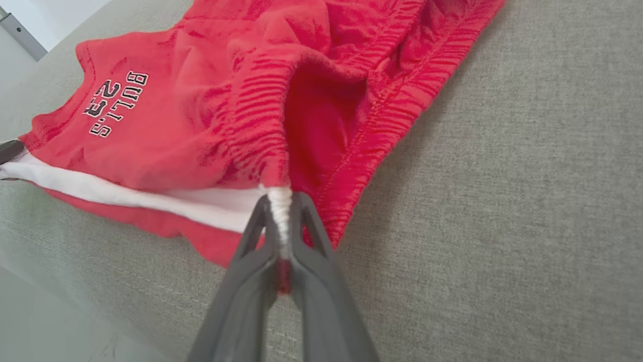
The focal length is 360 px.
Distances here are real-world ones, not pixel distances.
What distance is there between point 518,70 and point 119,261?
0.736ft

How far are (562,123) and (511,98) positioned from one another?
23mm

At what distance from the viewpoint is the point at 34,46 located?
3.186 feet

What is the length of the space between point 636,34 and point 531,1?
1.99 inches

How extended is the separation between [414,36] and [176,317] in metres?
0.180

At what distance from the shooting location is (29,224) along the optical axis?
0.802 feet

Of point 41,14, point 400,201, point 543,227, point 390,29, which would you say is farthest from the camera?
point 41,14

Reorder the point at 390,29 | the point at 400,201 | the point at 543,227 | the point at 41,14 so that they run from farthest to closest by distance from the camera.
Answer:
the point at 41,14, the point at 390,29, the point at 400,201, the point at 543,227

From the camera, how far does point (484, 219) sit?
13.1cm

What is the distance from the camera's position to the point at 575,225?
11.9cm

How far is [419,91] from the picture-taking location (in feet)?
0.526

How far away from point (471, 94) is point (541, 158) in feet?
0.145

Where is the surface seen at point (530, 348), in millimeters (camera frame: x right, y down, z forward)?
(62, 50, 105)

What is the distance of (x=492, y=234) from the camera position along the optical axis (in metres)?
0.127

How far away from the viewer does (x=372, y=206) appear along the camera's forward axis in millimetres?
149

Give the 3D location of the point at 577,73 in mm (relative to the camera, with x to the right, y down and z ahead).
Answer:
(105, -44, 152)

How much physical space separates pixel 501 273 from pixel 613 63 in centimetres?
10.2

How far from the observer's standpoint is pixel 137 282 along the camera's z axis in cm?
18.1

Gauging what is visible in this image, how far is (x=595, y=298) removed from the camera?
0.348ft

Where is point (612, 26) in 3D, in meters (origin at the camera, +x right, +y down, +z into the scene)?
(0.125, -0.067, 0.159)

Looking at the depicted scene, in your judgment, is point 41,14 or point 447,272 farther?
point 41,14

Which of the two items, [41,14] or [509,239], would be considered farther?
[41,14]

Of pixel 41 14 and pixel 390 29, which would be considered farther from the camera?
pixel 41 14
